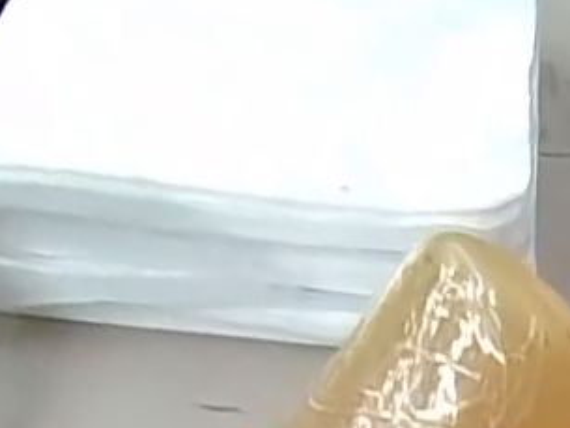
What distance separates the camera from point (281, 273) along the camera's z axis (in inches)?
15.96

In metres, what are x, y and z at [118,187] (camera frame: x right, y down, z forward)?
(-0.054, -0.008, 0.390)

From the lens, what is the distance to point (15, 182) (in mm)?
394

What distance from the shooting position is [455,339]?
23.8 centimetres

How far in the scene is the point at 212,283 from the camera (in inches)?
16.23

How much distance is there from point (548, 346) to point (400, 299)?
0.037 meters

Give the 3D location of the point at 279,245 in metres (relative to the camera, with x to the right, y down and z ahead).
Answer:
(-0.001, 0.011, 0.398)

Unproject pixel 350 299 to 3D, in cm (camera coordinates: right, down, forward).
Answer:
(2.3, 3.1, 40.2)

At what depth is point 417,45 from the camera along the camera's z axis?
0.461 meters

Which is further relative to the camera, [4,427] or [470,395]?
[4,427]

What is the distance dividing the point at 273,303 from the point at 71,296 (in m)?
0.072

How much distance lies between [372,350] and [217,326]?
0.584 feet

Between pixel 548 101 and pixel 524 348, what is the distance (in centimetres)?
33.6

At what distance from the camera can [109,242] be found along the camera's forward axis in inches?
16.15

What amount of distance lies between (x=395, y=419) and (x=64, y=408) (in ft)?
0.658

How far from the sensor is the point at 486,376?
0.232m

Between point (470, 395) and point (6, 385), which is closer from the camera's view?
point (470, 395)

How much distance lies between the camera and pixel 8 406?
412 mm

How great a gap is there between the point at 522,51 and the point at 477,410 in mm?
234

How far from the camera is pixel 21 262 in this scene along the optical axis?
1.362 feet
